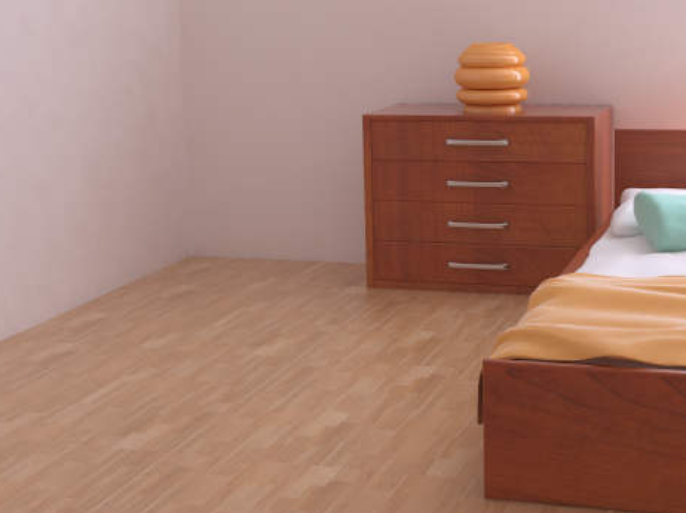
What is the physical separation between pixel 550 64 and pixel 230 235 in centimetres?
146

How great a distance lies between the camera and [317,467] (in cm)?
296

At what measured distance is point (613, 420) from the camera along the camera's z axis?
2.62 metres

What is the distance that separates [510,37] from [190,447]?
227 cm

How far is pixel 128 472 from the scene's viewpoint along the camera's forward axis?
2978 millimetres

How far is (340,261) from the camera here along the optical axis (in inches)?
203

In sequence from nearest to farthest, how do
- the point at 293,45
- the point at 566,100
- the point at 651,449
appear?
1. the point at 651,449
2. the point at 566,100
3. the point at 293,45

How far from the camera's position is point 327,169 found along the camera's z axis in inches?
201

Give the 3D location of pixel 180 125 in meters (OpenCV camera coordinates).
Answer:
(-0.64, -0.52, 5.23)

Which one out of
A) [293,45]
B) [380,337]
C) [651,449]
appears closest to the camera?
[651,449]

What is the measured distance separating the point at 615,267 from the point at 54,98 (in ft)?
6.51

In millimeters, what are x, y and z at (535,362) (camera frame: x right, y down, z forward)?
(390, 215, 2662)

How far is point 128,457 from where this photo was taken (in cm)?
307

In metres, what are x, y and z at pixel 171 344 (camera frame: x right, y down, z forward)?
(-0.52, 0.27, 4.03)

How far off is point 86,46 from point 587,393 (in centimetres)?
255

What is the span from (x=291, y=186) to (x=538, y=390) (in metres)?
2.63

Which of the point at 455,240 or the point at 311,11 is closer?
the point at 455,240

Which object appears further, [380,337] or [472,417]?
[380,337]

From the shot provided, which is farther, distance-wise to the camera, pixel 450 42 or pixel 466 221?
pixel 450 42

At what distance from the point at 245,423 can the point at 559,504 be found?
35.5 inches

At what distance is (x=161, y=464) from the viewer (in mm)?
3017

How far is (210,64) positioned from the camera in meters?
5.18

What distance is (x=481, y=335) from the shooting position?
4.01 meters
